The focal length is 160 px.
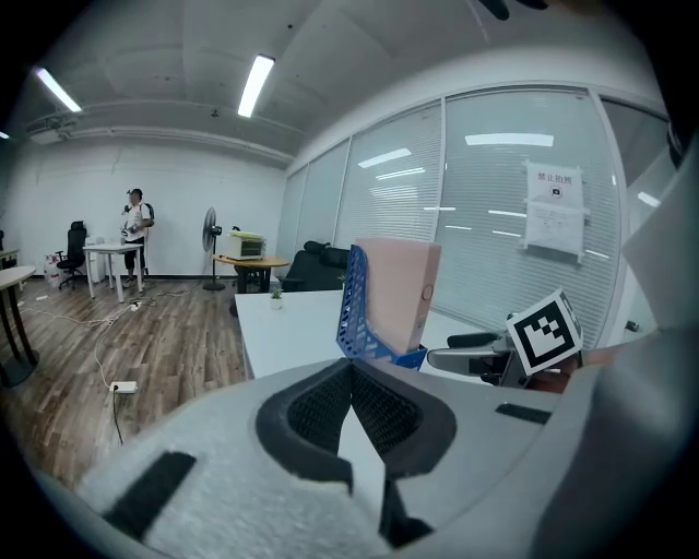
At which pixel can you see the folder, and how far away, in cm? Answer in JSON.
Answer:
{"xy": [399, 294], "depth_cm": 30.2}

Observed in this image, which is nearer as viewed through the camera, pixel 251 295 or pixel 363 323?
pixel 363 323

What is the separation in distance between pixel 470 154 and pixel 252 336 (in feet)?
4.845

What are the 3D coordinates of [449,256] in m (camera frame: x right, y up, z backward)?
(0.628, 0.132, -0.922)

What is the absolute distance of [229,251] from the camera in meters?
1.623

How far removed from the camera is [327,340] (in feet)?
1.656

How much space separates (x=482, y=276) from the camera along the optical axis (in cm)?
77.8

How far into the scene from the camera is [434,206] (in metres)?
0.981

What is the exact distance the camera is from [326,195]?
6.476ft

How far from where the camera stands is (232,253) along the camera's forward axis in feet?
5.310

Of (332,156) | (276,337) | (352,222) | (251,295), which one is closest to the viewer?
(276,337)

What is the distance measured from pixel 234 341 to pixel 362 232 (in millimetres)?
1664

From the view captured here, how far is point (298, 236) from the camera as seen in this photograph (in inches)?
100.54

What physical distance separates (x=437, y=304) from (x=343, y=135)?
88.79 inches

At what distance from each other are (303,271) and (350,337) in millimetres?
1309

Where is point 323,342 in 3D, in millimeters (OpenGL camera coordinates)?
(-76, -203, -489)

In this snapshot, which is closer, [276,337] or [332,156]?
[276,337]

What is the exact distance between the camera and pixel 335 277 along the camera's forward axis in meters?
1.416
